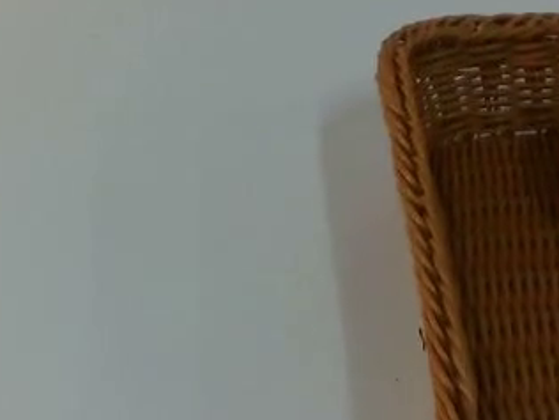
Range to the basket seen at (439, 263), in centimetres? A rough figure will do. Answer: 44 cm.
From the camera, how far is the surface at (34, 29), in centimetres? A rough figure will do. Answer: 66 cm.
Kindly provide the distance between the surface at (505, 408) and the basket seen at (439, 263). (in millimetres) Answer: 69 mm.
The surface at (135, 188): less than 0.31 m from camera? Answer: No.
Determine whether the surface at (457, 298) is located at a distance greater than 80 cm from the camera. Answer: No.
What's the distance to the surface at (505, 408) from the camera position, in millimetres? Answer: 455 mm.
